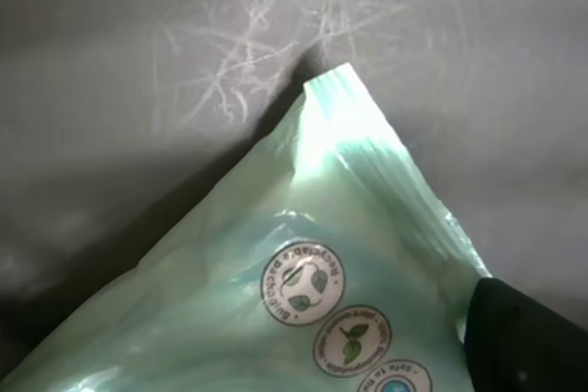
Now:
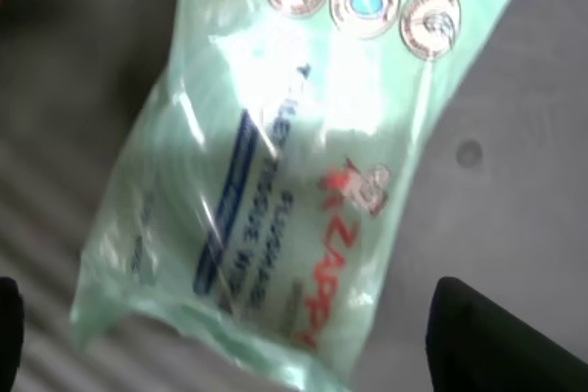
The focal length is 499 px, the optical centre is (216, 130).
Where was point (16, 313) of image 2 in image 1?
on the gripper
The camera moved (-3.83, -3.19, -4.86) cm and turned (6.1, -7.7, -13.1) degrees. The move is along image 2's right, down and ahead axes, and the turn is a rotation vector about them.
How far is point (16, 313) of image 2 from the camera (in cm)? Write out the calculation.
Same point in image 1: it moves with the camera, so can't triangulate
Depth ≈ 9.5 cm
